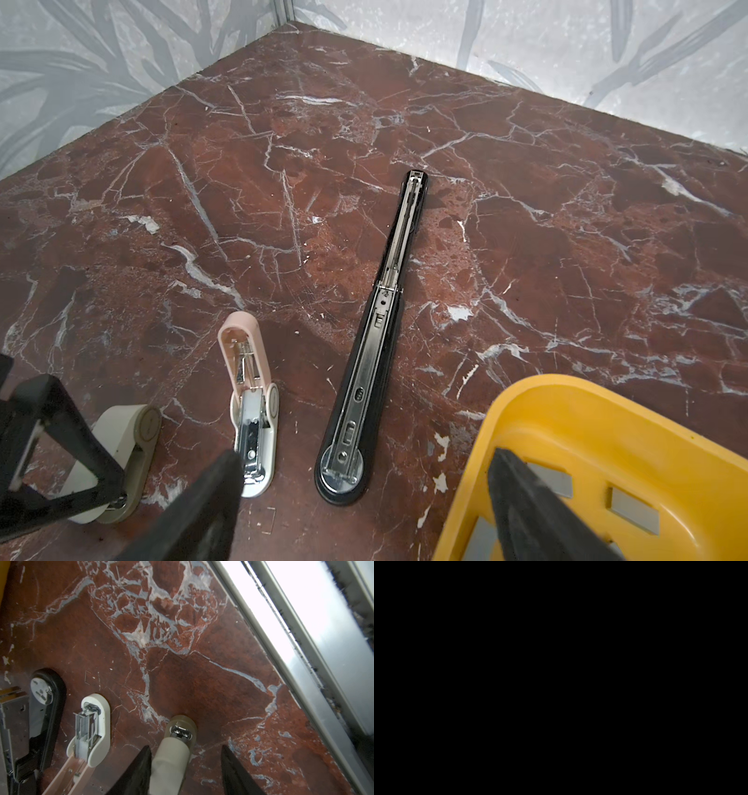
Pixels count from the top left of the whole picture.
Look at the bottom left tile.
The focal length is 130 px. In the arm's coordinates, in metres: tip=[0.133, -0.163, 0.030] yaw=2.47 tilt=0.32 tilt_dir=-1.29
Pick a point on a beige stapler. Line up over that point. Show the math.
Beige stapler: pixel (178, 743)
Going straight down, the gripper lands at: (185, 753)
Error right in the picture ~ -0.004 m
Error up in the picture ~ 0.011 m
Picture right, in the arm's axes = (cos(yaw), sin(yaw)) = (cos(2.47), sin(2.47)) = (-0.783, 0.622)
Picture up, in the arm's axes = (-sin(yaw), cos(yaw)) = (-0.622, -0.783)
Move = error right * picture right + error up * picture up = -0.004 * (-0.783, 0.622) + 0.011 * (-0.622, -0.783) = (-0.004, -0.011) m
Goal = tip + move = (0.133, -0.163) + (-0.004, -0.011) = (0.129, -0.174) m
Length of the move = sqrt((-0.004)**2 + (-0.011)**2) = 0.012 m
Already lined up (within 0.02 m)? 0.012 < 0.02, so yes
